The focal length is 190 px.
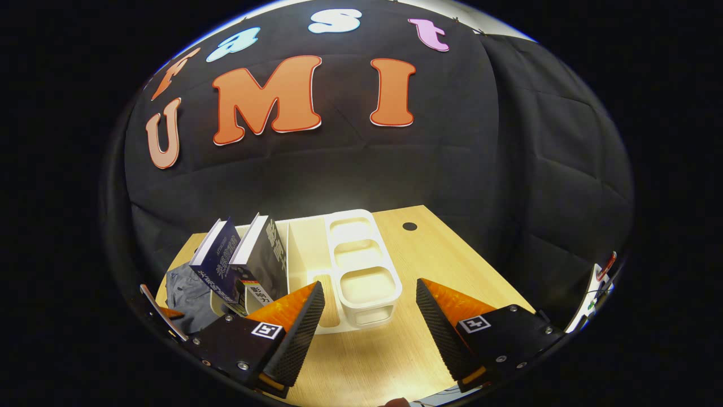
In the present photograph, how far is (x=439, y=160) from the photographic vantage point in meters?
0.647

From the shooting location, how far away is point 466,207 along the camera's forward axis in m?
0.764

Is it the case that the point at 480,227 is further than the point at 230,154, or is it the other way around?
the point at 480,227

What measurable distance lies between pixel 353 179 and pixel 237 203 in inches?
18.40

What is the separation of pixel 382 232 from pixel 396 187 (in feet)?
0.695

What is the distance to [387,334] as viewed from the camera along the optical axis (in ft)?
0.841

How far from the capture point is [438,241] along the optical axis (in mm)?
511

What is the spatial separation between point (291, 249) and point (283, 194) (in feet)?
1.072

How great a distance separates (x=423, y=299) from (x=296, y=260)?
0.329 meters

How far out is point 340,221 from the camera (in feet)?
1.218

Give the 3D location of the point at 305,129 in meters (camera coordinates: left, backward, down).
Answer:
(0.176, -0.487, -0.272)

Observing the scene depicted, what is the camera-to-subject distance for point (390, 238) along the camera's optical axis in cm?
54.9

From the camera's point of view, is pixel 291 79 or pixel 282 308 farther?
pixel 291 79

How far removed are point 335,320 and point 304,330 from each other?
0.906 ft

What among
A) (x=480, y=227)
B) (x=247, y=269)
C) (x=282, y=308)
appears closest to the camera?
(x=282, y=308)

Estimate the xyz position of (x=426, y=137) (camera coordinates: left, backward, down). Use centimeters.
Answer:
(-23.4, -59.1, -29.4)

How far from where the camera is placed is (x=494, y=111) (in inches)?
21.79

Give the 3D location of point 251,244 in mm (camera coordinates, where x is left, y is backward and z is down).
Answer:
(170, -235, 63)

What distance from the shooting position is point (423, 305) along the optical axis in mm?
114

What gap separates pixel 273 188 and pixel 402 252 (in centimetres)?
49.1

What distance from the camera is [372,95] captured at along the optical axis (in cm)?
47.7

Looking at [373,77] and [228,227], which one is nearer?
[228,227]

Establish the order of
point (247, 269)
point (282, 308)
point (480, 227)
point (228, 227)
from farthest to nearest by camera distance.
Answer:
point (480, 227) > point (228, 227) > point (247, 269) > point (282, 308)
